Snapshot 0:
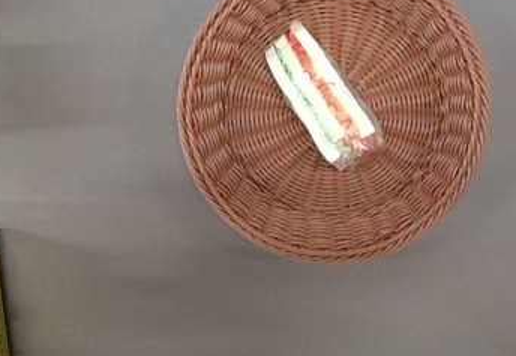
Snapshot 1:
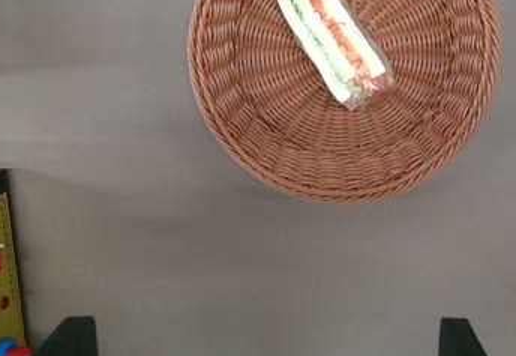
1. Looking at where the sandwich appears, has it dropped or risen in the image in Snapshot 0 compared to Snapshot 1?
dropped
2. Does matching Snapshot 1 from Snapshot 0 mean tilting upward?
no
